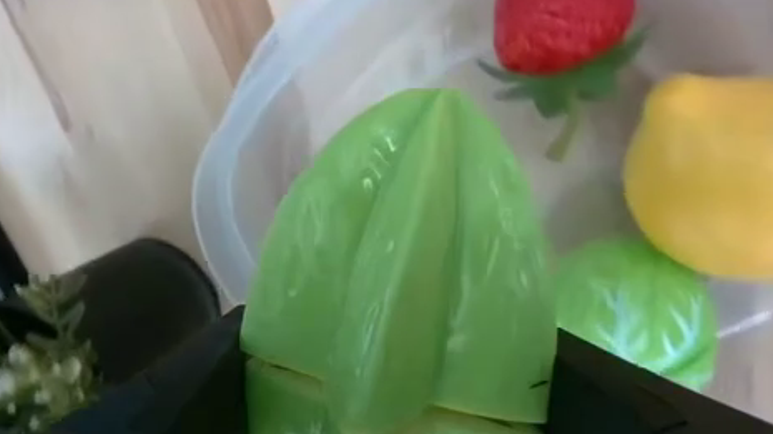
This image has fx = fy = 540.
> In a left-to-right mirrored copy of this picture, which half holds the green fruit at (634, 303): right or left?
Left.
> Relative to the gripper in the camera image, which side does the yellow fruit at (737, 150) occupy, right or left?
Right.
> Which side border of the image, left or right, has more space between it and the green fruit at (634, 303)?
Left.
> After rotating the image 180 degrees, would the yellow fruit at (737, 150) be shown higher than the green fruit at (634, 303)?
No.
